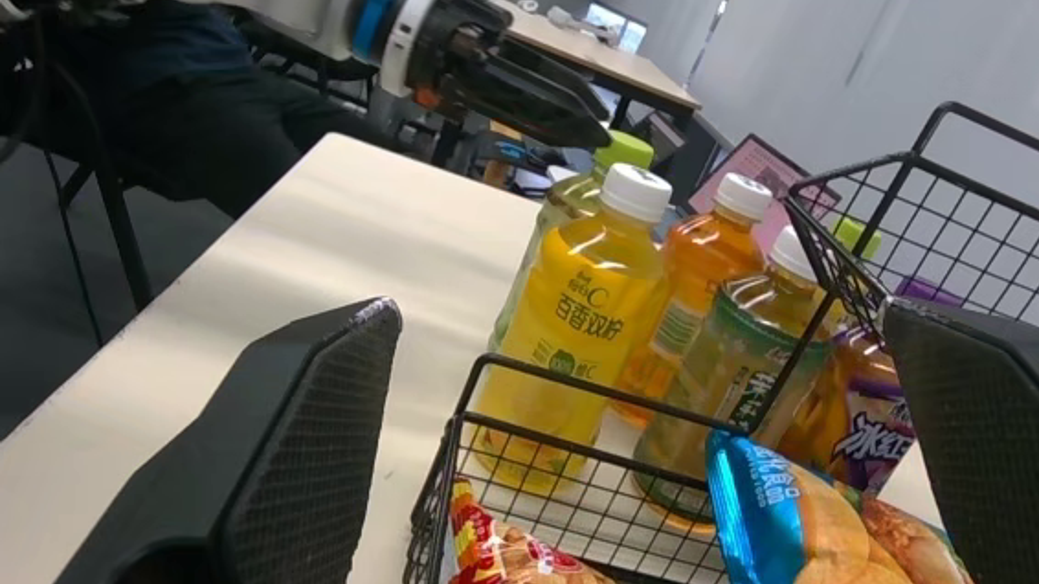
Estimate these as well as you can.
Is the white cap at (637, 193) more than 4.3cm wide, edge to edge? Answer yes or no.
no
